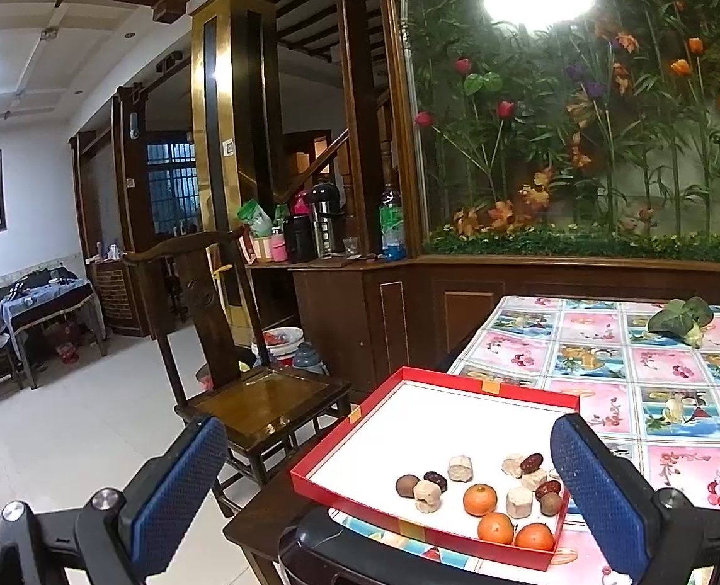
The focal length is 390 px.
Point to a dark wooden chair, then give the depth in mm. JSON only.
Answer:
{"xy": [261, 399], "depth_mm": 1131}

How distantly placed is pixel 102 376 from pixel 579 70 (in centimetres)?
363.4

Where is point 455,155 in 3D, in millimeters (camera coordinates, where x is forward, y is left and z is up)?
(1619, -415, 611)

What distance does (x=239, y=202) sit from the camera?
2144 millimetres

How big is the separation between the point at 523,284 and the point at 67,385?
330.4 cm

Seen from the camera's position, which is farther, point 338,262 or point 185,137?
point 185,137

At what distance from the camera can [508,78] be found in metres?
1.379

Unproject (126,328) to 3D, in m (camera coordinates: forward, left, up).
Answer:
(3.565, 2.479, -0.359)

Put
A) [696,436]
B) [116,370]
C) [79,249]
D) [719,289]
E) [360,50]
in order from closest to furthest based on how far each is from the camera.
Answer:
[696,436] < [719,289] < [360,50] < [116,370] < [79,249]

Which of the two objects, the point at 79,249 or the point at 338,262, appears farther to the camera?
the point at 79,249

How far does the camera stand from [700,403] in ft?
1.216

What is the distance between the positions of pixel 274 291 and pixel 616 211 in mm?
1921

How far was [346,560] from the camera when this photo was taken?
0.279m

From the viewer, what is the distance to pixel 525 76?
1342mm

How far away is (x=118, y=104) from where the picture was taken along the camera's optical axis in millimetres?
2927

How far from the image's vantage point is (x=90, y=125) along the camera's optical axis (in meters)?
3.475

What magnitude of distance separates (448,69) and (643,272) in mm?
1200

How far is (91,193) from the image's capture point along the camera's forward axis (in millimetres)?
3858

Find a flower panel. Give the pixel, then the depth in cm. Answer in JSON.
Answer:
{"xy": [581, 128], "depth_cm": 128.5}

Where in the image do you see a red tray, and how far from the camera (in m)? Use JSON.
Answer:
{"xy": [455, 424], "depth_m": 0.451}
